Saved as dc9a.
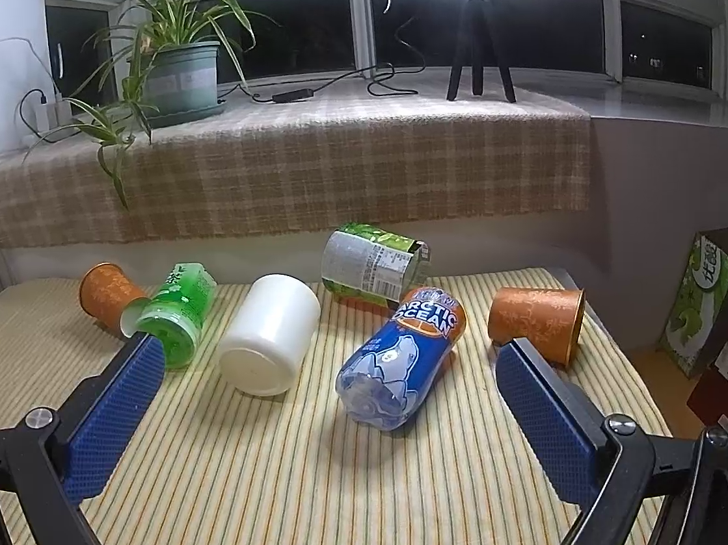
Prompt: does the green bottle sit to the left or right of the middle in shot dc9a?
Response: Left

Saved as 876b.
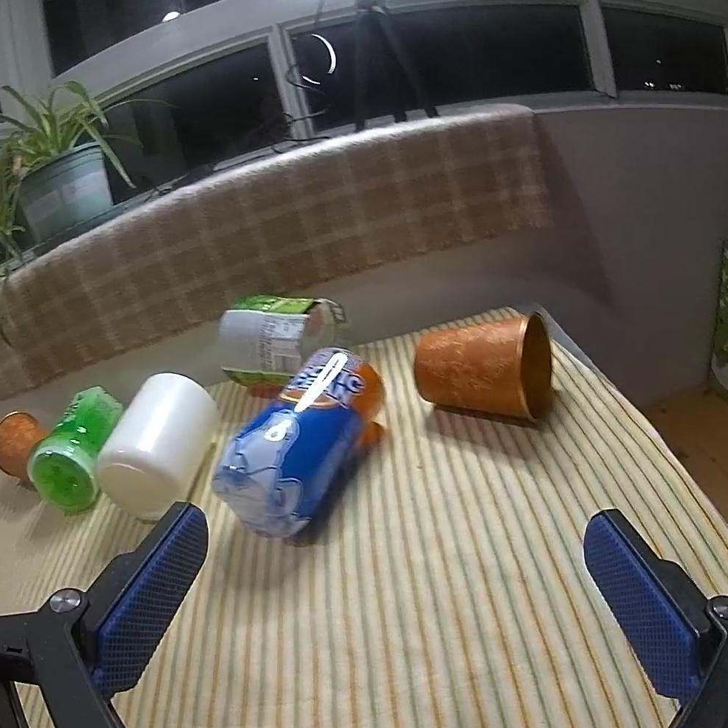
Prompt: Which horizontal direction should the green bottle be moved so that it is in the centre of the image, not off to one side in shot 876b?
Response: Right

